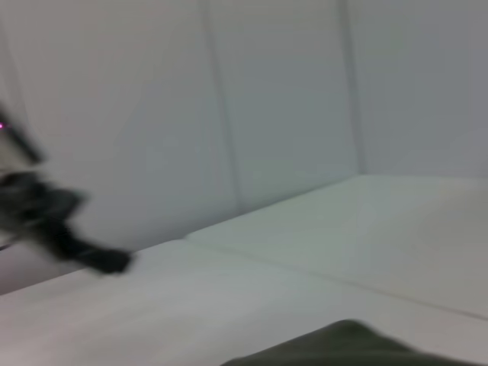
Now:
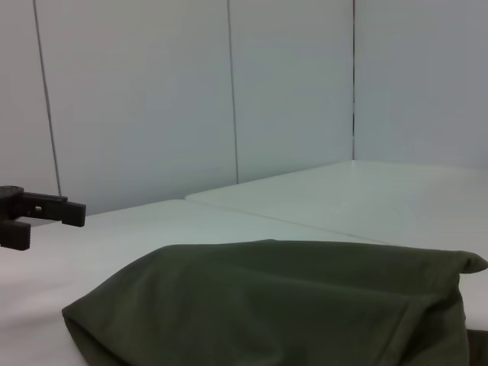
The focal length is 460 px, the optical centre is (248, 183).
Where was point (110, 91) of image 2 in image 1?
[91, 137]
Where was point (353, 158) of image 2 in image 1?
[358, 170]
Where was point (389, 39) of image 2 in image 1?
[383, 46]
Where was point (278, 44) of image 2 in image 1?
[267, 64]
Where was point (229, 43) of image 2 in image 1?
[214, 71]
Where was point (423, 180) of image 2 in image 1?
[429, 197]
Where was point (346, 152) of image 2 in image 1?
[350, 166]
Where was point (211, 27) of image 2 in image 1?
[193, 56]
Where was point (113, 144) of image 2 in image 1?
[99, 190]
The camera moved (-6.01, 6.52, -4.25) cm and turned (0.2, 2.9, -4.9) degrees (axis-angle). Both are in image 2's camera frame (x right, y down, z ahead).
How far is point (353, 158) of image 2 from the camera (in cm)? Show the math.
Same point in image 1: (358, 170)
Lens distortion: small
With the camera's turn undone = (358, 170) rotated by (-0.2, -2.9, 4.9) degrees = (334, 180)
Disparity in y = 180 - 158 = 22 px
Pixels from centre = 180 - 183 = -3 px
Depth = (focal length × move down - pixels from centre × move ahead) / disparity = (460 × 6.52 - (-3) × (-4.25)) / 22 = (2999.2 - 12.75) / 22 = 2986.45 / 22 = 135.7 cm
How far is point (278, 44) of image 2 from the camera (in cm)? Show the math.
Same point in image 1: (267, 64)
Lens distortion: small
With the camera's turn undone = (267, 64) rotated by (-0.2, -2.9, 4.9) degrees = (254, 67)
Disparity in x = 254 - 278 = -24 px
Pixels from centre = 254 - 248 = 6 px
Depth = (focal length × move right - pixels from centre × move ahead) / disparity = (460 × (-6.01) - 6 × (-4.25)) / (-24) = (-2764.6 - (-25.5)) / (-24) = -2739.1 / (-24) = 114.1 cm
